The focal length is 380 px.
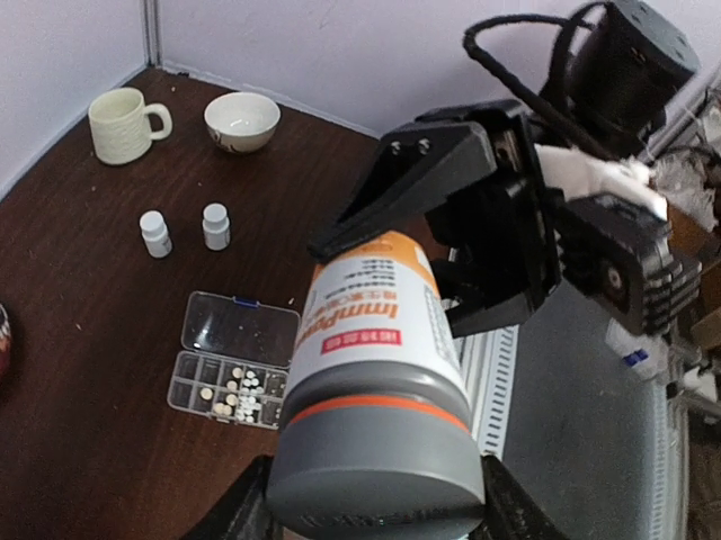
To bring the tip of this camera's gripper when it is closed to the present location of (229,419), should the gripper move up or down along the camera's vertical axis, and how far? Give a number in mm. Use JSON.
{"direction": "down", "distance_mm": 92}

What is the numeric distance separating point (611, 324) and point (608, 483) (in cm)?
27.6

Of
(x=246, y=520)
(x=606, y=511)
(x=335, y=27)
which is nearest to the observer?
(x=246, y=520)

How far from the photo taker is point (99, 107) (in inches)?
17.30

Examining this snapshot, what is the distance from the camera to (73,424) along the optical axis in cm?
30.9

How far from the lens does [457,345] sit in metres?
0.49

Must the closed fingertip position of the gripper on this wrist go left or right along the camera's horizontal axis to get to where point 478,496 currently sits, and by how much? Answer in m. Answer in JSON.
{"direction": "right", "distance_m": 0.021}

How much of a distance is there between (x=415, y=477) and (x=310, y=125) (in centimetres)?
66.2

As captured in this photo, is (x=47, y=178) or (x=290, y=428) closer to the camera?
(x=290, y=428)

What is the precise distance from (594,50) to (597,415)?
1.734 feet

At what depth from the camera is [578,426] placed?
0.47 meters

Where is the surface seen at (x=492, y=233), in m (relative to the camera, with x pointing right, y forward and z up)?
(0.057, 0.170, 0.023)

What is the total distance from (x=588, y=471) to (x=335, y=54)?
805mm

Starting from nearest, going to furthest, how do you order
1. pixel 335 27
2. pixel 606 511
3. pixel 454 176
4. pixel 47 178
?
pixel 454 176 → pixel 606 511 → pixel 47 178 → pixel 335 27

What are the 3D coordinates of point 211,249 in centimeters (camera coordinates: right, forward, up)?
(-20.8, 46.3, 4.2)

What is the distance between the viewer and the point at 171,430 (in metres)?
0.34

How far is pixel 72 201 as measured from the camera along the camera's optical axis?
435 mm

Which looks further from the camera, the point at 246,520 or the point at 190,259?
the point at 190,259

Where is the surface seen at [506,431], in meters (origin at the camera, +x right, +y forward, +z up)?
(0.174, 0.442, -0.193)

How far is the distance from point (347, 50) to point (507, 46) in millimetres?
280

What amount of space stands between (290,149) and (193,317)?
1.092 feet

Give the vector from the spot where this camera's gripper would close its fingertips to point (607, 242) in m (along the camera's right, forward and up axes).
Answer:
(0.073, 0.009, 0.065)

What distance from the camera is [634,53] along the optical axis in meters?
0.12

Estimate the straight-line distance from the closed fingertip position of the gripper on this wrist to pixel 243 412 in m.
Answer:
0.32

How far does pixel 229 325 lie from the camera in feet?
1.31

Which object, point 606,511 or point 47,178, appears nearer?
point 606,511

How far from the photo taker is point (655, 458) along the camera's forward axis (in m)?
0.47
